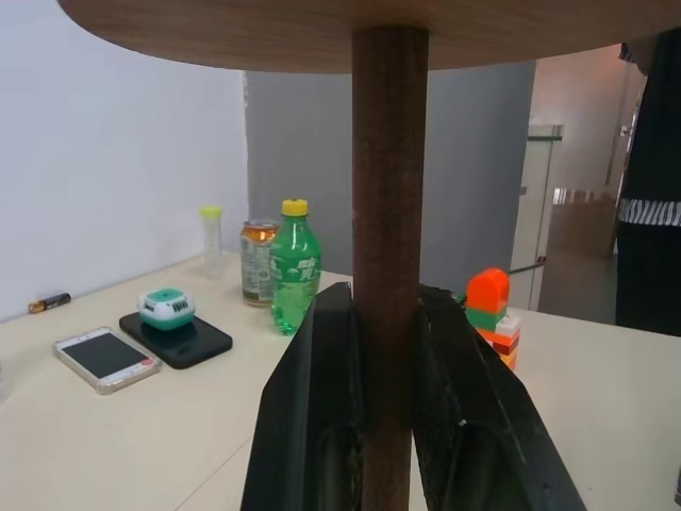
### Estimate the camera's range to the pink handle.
I don't see the pink handle anywhere in the frame.

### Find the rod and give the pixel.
(387, 160)

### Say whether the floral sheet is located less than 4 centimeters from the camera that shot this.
No floral sheet in view, so I can't say.

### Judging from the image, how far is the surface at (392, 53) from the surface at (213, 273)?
The distance is about 65.1 centimeters.

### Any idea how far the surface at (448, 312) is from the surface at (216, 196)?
Somewhere around 78.3 centimeters.

